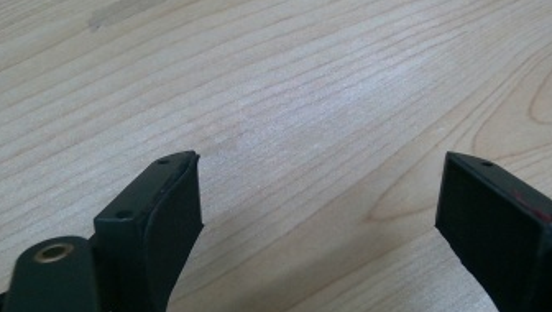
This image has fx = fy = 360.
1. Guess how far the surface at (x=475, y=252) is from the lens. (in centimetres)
It's 8.1 centimetres away.
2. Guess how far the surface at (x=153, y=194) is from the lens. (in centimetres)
It's 7.4 centimetres away.
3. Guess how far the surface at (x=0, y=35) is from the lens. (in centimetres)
It's 14.4 centimetres away.
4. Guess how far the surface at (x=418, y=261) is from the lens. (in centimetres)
It's 11.7 centimetres away.
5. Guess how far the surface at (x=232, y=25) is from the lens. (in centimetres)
It's 14.7 centimetres away.
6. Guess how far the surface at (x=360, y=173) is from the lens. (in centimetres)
It's 12.7 centimetres away.
